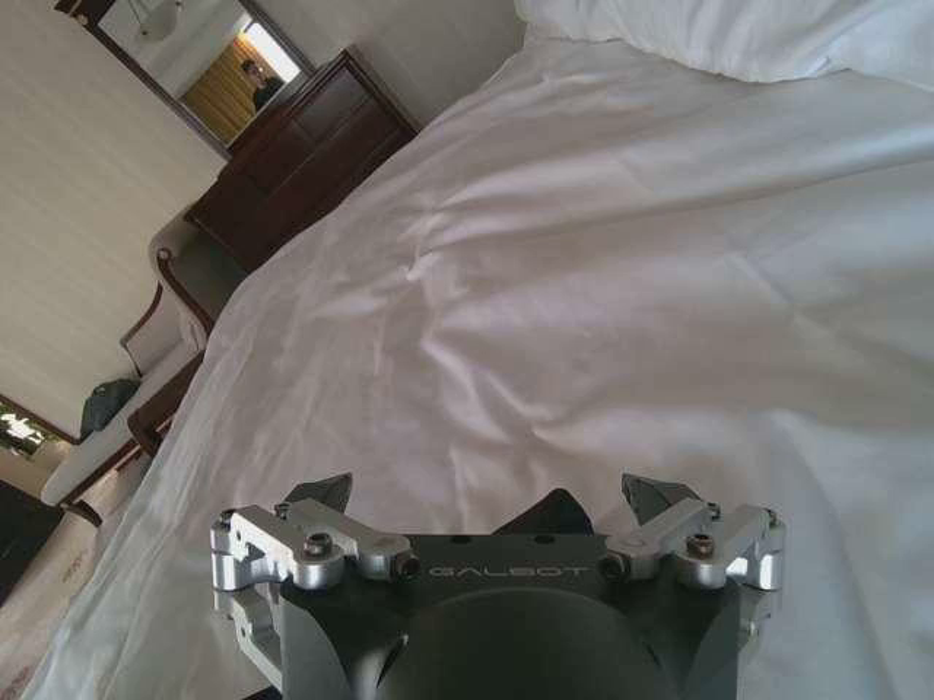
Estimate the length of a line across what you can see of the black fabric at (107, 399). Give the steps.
True span ≈ 41.8 cm
Edges: (81, 431), (124, 379)
Span in the image = √((124 − 81)² + (431 − 379)²) = 67 px
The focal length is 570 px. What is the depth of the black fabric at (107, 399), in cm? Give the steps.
Depth = focal length × true span ÷ span in the image = 570 × 41.8 ÷ 67 = 355.6 cm
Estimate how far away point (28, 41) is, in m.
2.818
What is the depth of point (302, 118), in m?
2.694
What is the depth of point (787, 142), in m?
0.372
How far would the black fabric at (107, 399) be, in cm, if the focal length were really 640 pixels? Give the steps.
Depth = focal length × true span ÷ span in the image = 640 × 41.8 ÷ 67 = 399.3 cm
